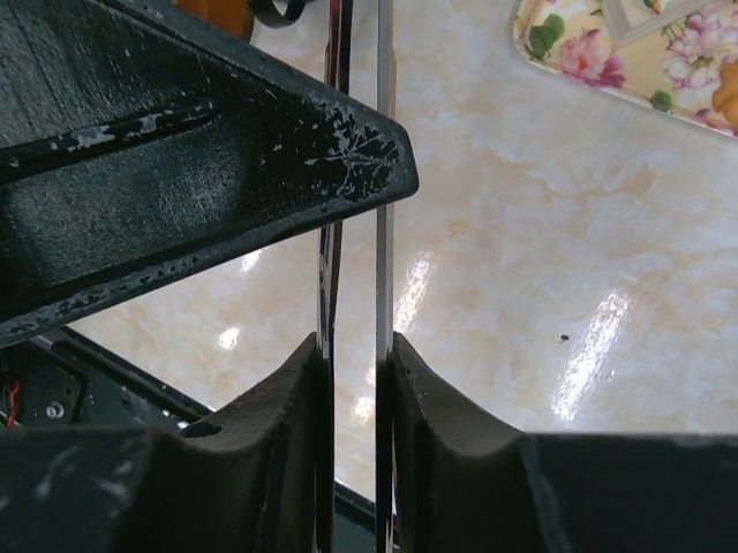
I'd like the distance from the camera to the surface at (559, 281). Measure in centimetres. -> 28.9
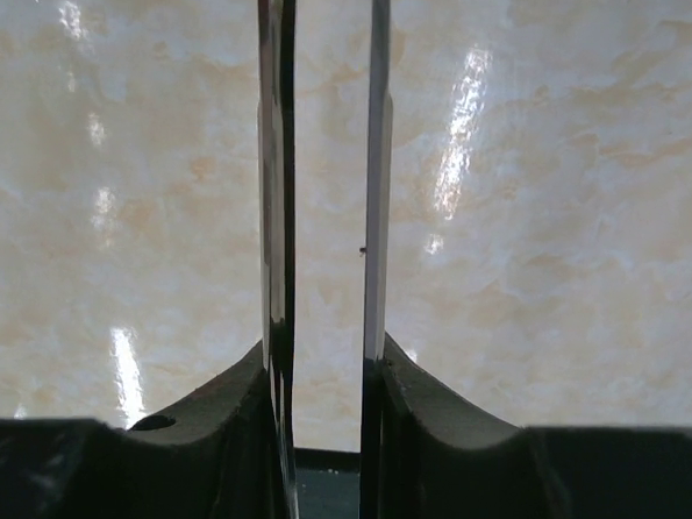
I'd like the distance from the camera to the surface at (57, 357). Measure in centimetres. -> 30.0
